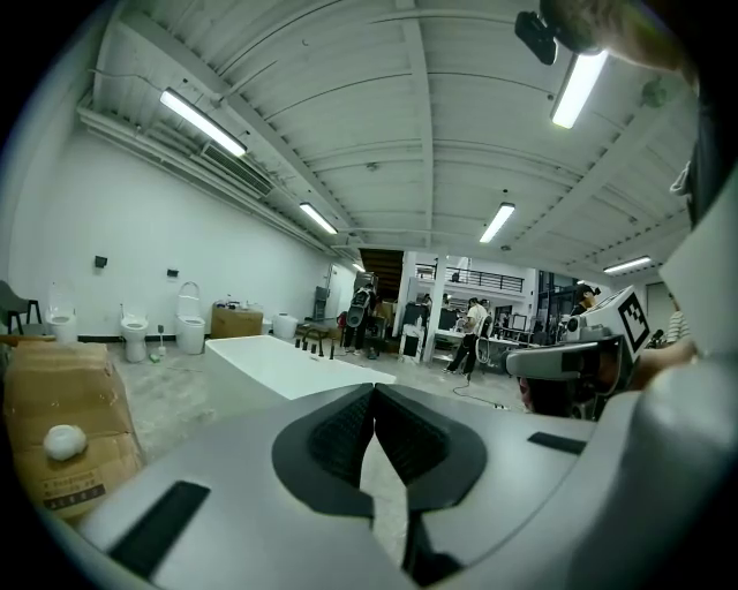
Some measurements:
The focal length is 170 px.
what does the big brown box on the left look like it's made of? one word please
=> cardboard
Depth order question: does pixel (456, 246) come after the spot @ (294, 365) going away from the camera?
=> Yes.
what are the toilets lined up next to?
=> the white wall
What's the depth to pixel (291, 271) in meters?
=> Approximately 4.45 m.
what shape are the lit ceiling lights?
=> long thin rectangles
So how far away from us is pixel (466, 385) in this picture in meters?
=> Approximately 2.66 m.
